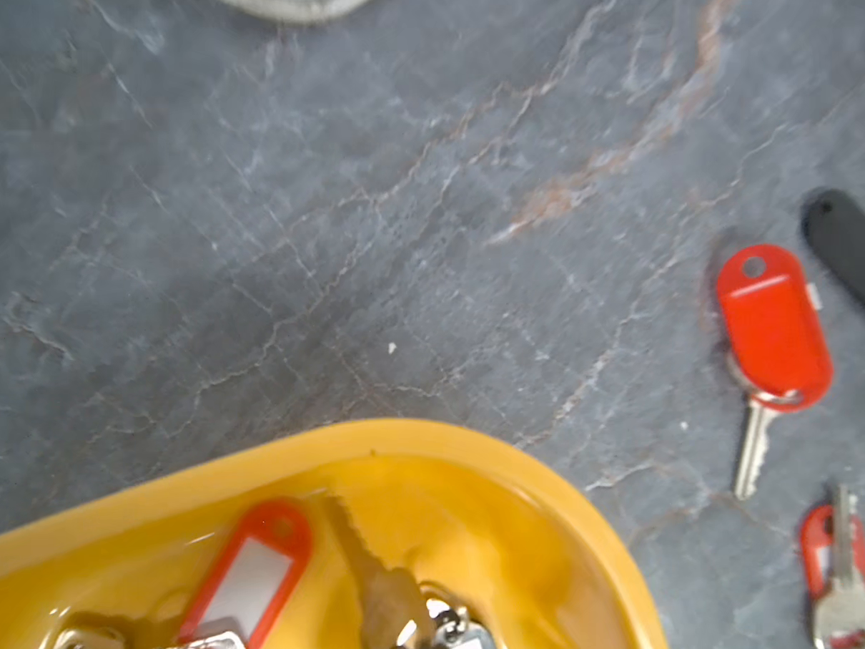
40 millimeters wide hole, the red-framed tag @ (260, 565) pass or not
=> Yes.
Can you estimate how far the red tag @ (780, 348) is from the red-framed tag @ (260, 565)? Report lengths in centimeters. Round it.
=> Just about 17 centimeters.
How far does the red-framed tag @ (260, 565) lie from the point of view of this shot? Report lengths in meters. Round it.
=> I'd say 0.13 meters.
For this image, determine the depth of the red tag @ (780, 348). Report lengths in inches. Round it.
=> Approximately 6 inches.
